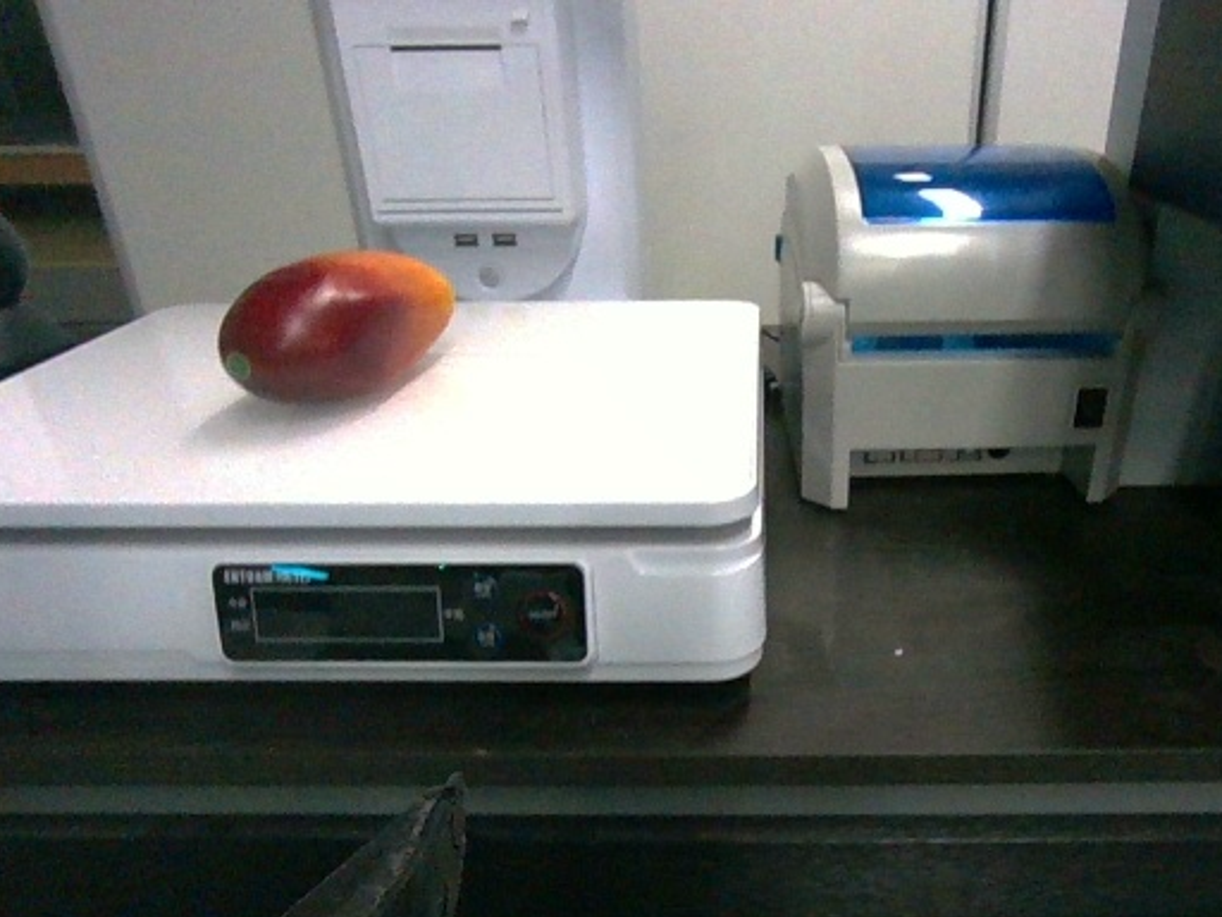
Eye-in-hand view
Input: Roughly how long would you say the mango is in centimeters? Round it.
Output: 10 cm
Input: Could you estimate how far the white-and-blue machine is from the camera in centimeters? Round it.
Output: 47 cm
